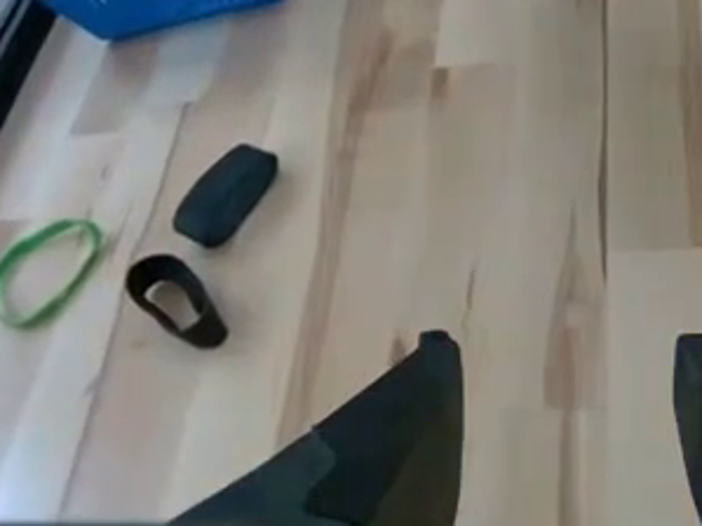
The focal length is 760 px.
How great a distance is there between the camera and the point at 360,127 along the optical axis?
14.95 inches

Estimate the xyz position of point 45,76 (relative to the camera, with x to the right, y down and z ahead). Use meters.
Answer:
(-0.182, -0.115, 0.504)

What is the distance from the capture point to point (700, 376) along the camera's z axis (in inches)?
3.42

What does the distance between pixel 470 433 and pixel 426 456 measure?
0.212 m

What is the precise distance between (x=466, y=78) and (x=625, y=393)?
17.7 centimetres

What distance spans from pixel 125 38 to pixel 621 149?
320mm

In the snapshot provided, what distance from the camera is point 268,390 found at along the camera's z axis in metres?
0.330

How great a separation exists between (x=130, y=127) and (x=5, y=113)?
9.7 cm

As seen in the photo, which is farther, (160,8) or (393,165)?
(160,8)

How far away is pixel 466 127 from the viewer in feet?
1.158

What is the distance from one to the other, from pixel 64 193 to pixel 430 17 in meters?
0.218

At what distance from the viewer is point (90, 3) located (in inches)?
18.13

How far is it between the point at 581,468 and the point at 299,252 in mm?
162

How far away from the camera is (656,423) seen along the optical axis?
0.255 meters

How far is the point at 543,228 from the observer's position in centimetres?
31.0

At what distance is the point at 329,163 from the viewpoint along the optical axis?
377 millimetres

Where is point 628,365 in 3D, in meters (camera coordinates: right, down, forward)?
(0.102, 0.038, 0.269)

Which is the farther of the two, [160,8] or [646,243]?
[160,8]

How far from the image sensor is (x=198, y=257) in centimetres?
38.3

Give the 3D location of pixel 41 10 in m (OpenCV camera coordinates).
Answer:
(-0.192, -0.161, 0.521)

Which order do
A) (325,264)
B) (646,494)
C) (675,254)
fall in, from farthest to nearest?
(325,264) > (675,254) > (646,494)

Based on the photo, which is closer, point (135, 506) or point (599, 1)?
point (135, 506)

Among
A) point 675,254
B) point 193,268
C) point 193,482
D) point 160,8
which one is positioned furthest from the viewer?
point 160,8
